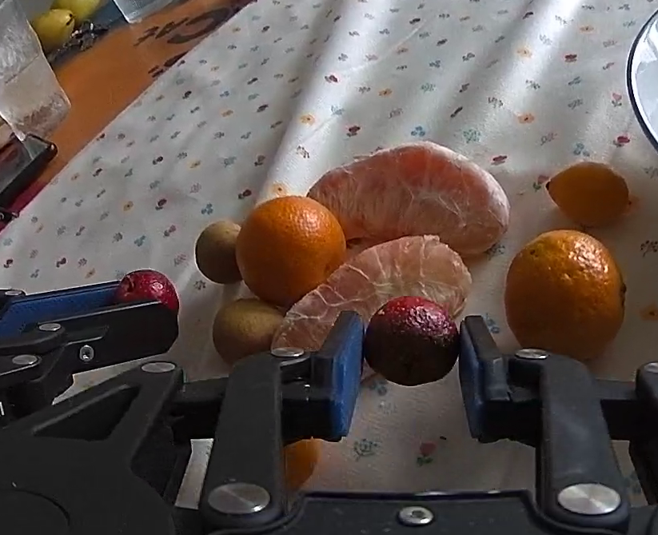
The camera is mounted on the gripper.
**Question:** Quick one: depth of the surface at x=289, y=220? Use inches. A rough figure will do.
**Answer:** 8 inches

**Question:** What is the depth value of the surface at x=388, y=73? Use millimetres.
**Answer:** 329 millimetres

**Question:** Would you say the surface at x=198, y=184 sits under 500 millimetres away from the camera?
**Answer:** yes

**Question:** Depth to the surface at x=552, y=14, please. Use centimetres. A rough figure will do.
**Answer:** 30 centimetres

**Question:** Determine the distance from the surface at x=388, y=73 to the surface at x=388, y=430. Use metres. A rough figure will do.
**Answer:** 0.22 metres

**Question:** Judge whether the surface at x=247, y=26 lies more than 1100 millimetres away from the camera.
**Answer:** no

